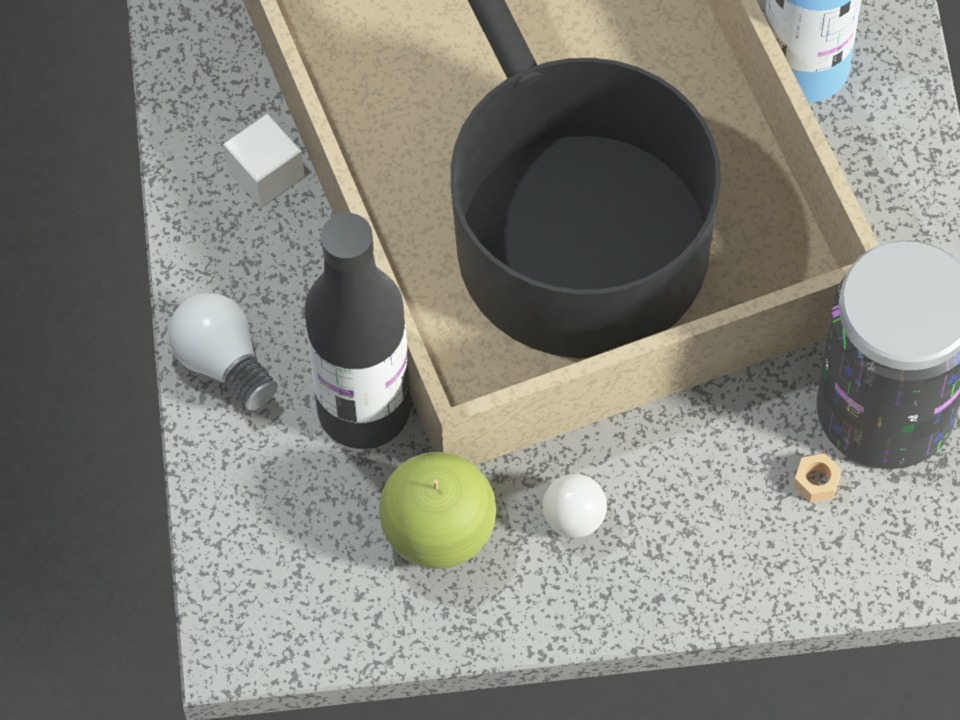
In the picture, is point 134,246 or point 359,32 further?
point 134,246

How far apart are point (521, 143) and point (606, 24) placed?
11.6 centimetres

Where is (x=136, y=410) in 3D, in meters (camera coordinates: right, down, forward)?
(-0.291, 0.043, 2.951)

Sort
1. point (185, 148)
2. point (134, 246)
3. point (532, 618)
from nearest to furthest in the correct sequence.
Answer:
point (532, 618), point (185, 148), point (134, 246)

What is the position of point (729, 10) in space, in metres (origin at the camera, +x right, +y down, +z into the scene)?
(0.165, -0.231, 2.301)

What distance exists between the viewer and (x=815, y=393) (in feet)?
7.290

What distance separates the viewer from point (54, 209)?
9.965 ft

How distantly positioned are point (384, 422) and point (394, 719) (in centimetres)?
69.1

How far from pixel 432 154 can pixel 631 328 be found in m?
0.197

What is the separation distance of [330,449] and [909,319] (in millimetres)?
385

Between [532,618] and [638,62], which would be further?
[638,62]

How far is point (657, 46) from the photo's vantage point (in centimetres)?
233.4

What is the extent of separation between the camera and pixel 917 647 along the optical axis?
2.847 metres

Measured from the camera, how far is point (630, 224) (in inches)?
89.36

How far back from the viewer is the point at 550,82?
2236 mm

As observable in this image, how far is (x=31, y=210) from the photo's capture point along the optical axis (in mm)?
3037

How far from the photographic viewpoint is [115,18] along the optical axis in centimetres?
312.3
